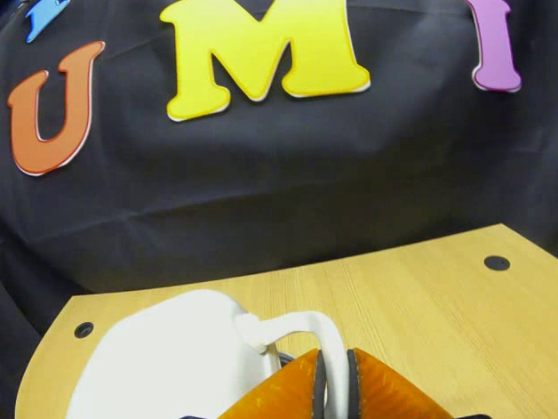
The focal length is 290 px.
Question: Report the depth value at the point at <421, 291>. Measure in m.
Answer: 0.389 meters

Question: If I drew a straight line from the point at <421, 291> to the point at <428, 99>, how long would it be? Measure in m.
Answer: 0.387 meters

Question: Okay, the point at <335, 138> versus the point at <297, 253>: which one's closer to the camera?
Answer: the point at <335, 138>

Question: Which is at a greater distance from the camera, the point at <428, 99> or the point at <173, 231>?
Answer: the point at <173, 231>

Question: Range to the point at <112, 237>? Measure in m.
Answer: 0.507 meters

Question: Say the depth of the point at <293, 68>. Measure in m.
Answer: 0.412 meters

